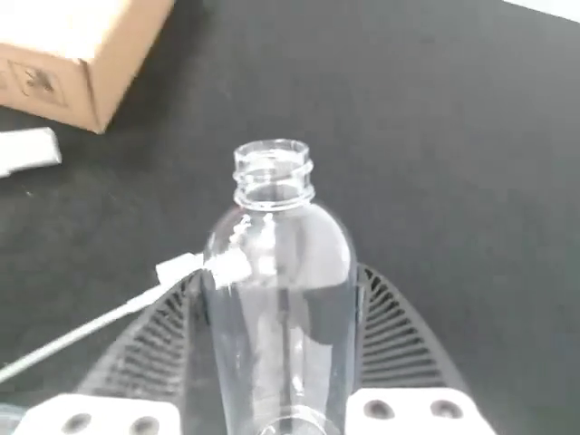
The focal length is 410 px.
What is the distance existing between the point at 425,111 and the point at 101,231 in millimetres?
217

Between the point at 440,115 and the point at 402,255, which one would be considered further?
the point at 440,115

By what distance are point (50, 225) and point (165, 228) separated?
0.175 feet

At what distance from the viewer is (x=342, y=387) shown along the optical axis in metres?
0.119

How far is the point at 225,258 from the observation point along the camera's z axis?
0.111m

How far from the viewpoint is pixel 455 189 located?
25.8 cm

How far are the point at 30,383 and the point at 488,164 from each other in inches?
11.01

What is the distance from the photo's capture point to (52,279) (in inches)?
7.43

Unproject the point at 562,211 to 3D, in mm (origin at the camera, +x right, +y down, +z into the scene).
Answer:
(179, 0, 266)

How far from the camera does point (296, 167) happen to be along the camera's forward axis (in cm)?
10.8

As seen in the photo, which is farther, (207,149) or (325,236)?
(207,149)

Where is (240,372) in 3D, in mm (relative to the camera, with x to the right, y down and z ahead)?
(-12, 45, 116)

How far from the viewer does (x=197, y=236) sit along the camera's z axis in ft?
0.691

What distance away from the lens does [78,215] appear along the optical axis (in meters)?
0.204

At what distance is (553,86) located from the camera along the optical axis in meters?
0.318

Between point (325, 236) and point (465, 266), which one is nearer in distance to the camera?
point (325, 236)

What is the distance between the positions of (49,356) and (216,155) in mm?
127

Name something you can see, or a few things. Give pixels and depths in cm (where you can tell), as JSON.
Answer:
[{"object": "box", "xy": [82, 46], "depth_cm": 19.3}, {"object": "clear bottle", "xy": [278, 263]}]
